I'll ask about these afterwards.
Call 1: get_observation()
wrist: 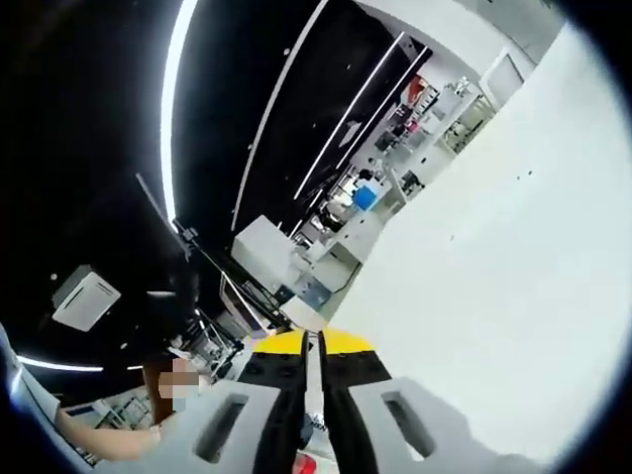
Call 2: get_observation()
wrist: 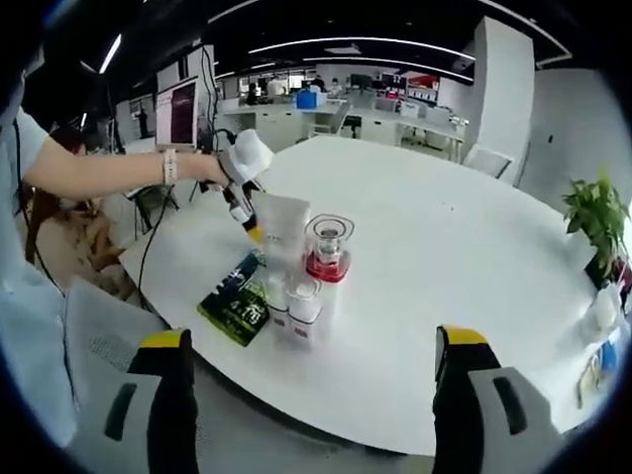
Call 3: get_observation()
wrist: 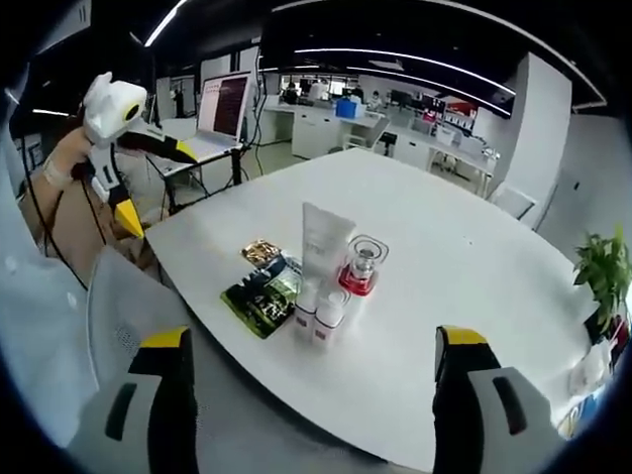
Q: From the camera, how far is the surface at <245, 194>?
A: about 2.0 feet
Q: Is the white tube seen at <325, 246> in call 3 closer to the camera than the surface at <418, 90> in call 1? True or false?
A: true
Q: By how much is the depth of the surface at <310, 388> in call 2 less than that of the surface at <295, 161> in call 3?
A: 8.8 feet
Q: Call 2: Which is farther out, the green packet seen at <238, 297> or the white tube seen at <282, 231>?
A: the green packet
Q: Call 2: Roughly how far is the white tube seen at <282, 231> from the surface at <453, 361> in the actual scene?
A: about 0.5 feet
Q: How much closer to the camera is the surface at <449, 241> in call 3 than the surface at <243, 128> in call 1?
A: 6.5 feet
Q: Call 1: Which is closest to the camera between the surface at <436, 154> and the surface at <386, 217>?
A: the surface at <436, 154>
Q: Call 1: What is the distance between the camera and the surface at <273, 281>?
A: about 14.3 feet
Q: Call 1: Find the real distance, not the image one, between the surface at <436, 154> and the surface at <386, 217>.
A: about 3.6 feet
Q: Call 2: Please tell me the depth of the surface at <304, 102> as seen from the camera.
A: about 8.3 feet
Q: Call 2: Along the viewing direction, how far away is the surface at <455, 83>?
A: about 10.0 feet
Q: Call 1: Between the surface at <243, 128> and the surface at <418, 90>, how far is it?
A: about 13.6 feet
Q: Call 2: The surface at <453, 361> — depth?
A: about 0.2 feet
